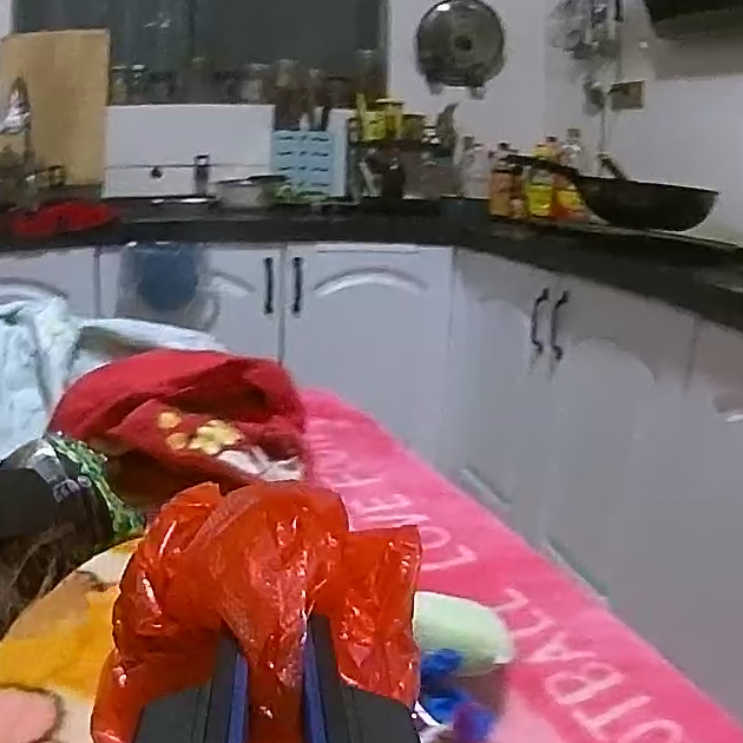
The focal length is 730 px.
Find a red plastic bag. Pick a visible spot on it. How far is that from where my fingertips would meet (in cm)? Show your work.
Where the fingertips would meet: pixel (279, 659), depth ~ 12.9 cm
Red plastic bag: pixel (250, 560), depth ~ 13.3 cm
Forward = object depth - fingertip depth = 13.3 - 12.9 = 0.4 cm
Right of the fingertips ~ -0.5 cm
Down from the fingertips ~ -1.8 cm
Total distance = sqrt(forward**2 + right**2 + down**2) = sqrt(0.4**2 + (-0.5)**2 + (-1.8)**2) = 1.9 cm
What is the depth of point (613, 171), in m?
1.16
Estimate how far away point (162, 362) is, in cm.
57.5
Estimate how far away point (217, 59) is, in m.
1.95
